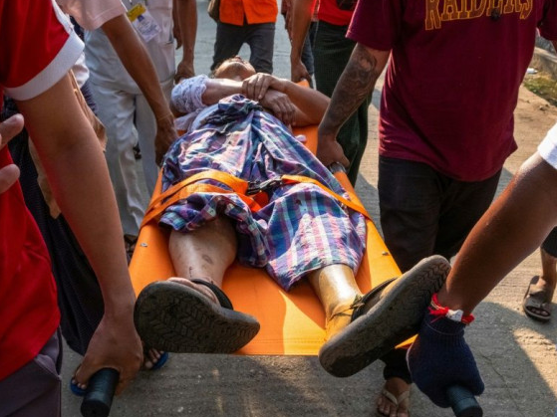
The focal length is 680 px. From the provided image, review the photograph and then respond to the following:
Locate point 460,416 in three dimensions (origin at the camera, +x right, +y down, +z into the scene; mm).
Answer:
(361, 413, 1349)

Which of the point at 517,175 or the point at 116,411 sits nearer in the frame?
the point at 517,175

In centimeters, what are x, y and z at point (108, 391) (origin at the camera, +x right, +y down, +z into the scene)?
(-35, 37, 139)

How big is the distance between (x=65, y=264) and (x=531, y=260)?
2816mm

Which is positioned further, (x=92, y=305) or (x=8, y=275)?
(x=92, y=305)

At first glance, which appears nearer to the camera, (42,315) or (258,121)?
(42,315)

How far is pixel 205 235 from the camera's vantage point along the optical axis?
2537 millimetres

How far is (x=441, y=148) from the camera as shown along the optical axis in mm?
2659

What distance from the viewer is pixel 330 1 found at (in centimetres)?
437

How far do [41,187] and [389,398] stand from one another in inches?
59.9

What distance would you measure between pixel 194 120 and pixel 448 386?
2605 mm

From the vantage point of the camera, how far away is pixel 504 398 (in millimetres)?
2833

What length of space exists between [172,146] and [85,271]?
1134mm

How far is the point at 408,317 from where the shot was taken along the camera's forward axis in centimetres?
160

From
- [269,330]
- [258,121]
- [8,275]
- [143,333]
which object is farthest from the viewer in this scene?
[258,121]

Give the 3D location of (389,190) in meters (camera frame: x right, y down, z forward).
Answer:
(0.45, -0.07, 2.79)

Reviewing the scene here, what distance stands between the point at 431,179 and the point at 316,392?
995 millimetres

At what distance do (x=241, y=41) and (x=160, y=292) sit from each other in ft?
13.2

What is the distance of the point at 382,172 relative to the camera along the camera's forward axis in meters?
2.83

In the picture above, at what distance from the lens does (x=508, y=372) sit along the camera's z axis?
9.85 ft

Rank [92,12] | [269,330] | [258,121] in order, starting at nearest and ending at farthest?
1. [269,330]
2. [92,12]
3. [258,121]

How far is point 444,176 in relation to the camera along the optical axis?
2732 mm

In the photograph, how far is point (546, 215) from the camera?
4.10ft
